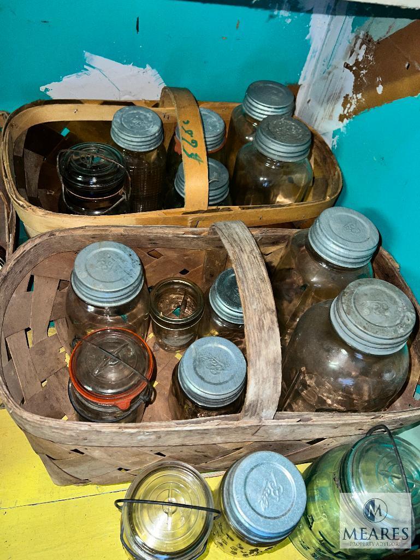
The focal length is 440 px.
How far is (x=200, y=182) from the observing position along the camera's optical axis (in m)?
0.67

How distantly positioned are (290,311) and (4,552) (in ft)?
1.78

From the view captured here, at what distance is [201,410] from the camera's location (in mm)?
610

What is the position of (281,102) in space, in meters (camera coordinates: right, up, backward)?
(0.13, 0.33, -0.83)

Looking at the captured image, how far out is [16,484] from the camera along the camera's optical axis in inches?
26.0

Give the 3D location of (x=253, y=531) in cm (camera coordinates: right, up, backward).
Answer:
(5, -28, -49)

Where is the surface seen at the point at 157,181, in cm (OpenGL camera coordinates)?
(-10, 19, -84)

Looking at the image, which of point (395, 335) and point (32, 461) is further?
point (32, 461)

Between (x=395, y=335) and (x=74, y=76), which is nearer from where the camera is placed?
(x=395, y=335)

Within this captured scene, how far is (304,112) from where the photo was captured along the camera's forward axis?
0.97 meters

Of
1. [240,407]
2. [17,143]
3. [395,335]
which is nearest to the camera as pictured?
[395,335]

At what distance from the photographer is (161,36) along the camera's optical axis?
84 cm

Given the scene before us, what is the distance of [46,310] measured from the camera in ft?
2.35

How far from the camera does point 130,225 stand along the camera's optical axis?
68 centimetres

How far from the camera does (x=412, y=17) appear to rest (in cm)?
67

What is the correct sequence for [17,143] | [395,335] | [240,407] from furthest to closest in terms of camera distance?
[17,143] > [240,407] > [395,335]

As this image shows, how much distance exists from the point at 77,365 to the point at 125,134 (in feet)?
1.27

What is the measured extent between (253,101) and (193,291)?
0.37 meters

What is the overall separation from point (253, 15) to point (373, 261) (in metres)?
0.51

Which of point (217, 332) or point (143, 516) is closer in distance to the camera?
point (143, 516)

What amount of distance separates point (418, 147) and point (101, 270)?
0.51m

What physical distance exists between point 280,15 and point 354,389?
69 centimetres

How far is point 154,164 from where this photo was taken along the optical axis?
816mm
